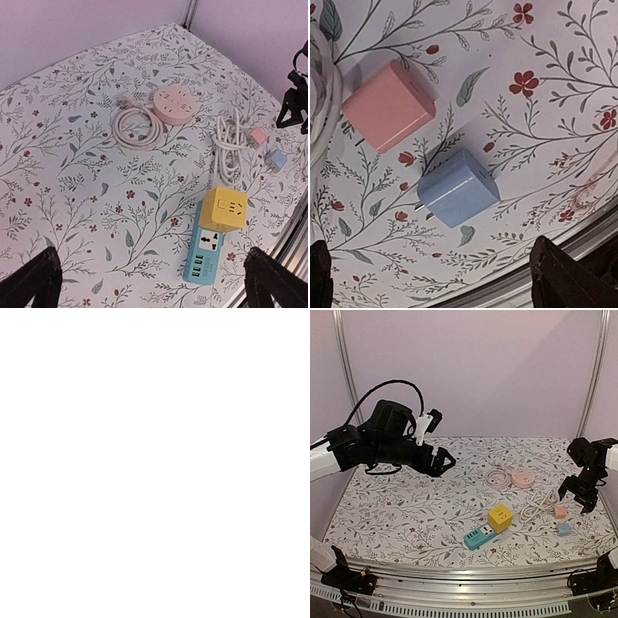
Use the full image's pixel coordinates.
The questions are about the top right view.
The z-distance from the camera to the pink plug at 388,105 is 153 mm.
The true width of the pink plug at 388,105 is 46 mm.
